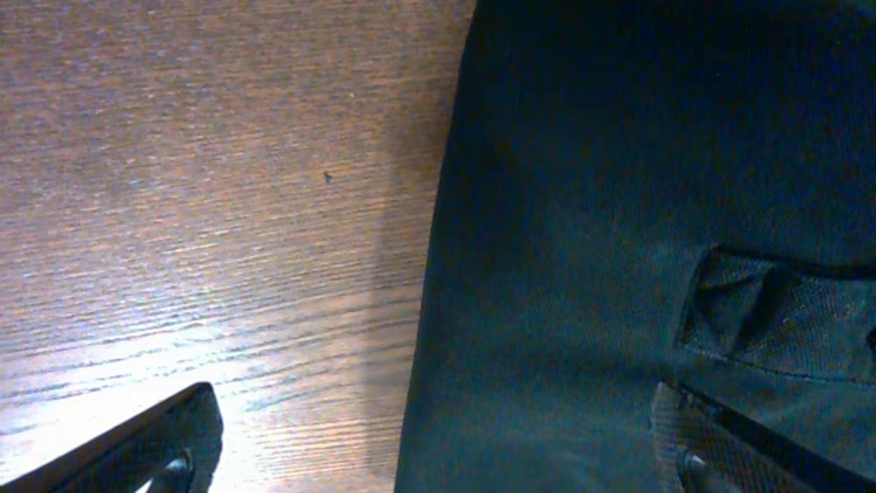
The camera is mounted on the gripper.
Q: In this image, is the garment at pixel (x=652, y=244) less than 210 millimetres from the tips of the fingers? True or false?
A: True
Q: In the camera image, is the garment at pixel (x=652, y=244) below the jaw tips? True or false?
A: False
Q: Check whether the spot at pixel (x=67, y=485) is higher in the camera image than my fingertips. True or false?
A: False
